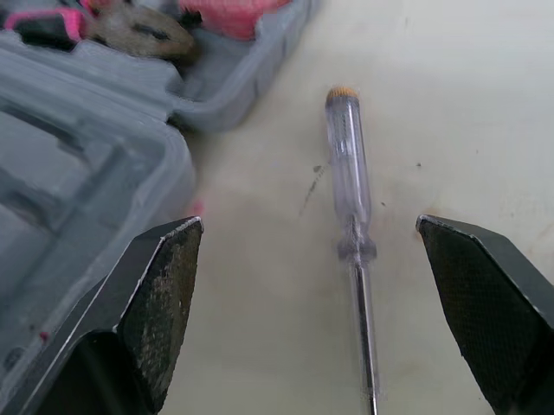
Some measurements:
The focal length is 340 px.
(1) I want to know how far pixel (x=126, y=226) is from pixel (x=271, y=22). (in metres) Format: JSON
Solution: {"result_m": 0.103}
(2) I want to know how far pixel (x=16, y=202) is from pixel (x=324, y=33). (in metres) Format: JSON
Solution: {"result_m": 0.146}
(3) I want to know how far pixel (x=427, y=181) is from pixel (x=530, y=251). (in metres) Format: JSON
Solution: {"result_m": 0.040}
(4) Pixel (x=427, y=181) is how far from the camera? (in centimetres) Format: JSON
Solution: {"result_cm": 12.4}
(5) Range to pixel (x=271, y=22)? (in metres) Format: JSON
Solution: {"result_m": 0.143}
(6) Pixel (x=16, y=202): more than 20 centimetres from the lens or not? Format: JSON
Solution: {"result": false}
